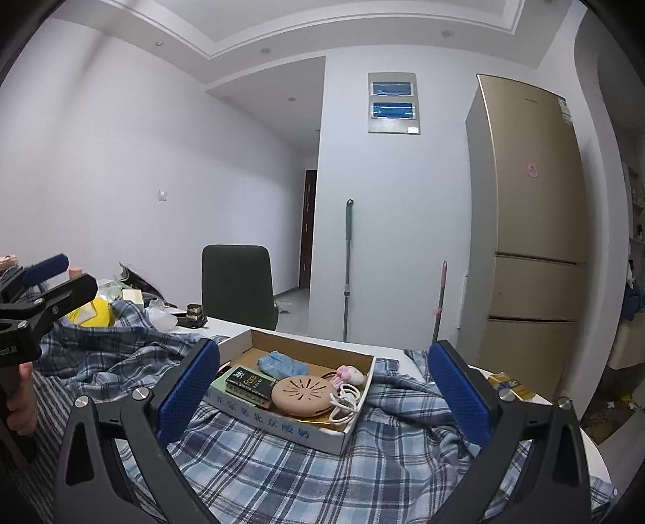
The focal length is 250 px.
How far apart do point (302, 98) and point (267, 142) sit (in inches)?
39.82

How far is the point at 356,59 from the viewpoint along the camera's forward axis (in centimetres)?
130.3

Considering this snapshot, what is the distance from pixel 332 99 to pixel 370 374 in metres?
1.699

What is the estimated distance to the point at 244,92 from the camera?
1.968 meters

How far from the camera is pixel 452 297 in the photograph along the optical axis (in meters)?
1.287

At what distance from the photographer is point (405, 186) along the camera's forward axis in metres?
1.326

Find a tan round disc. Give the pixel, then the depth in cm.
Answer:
(302,395), 27.0 cm

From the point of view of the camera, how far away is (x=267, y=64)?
5.130 ft

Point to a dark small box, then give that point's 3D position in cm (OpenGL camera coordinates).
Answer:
(250, 383), at (-9.1, -14.7, -28.6)

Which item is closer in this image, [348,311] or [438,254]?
[438,254]

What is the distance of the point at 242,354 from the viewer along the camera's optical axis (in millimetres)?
419

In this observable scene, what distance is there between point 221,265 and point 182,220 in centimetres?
116.0

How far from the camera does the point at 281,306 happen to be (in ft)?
11.180

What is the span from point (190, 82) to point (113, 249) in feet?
5.431

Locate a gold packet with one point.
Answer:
[508, 383]

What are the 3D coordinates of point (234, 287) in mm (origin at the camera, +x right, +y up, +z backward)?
(-432, -93, -1180)

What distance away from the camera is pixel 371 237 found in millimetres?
1422

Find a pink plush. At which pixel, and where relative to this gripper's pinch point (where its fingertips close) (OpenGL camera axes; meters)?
(351, 375), offset (0.043, -0.119, -0.209)

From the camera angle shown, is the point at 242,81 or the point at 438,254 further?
the point at 242,81

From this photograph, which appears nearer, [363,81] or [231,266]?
[231,266]

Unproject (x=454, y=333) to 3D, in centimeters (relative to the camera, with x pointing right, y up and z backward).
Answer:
(79.8, -38.1, -129.2)

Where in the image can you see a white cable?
(345,401)
